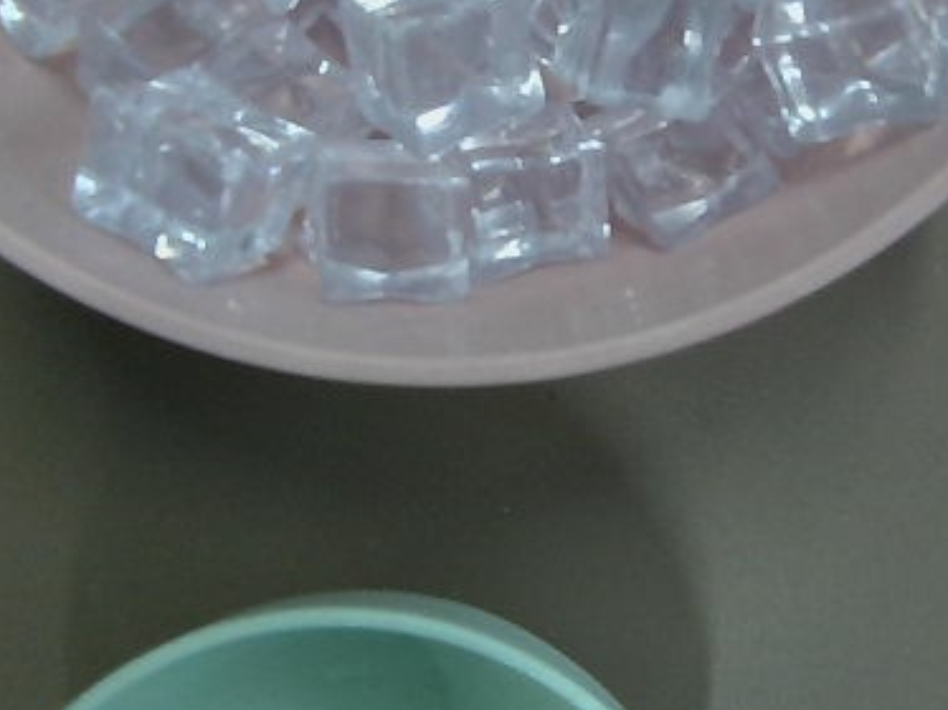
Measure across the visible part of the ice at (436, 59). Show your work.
Real size ≈ 2.7 cm
Endpoints: (362, 81), (528, 34)
Size in the image = sqrt((528 - 362)^2 + (81 - 34)^2) = 173 px
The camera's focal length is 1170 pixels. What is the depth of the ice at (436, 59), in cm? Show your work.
Distance = focal length * real size / size in the image = 1170 * 2.7 / 173 = 18.3 cm
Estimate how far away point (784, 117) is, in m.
0.177
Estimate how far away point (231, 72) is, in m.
0.182
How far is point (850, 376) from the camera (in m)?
0.251
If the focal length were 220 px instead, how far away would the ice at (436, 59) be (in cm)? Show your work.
Distance = focal length * real size / size in the image = 220 * 2.7 / 173 = 3.4 cm
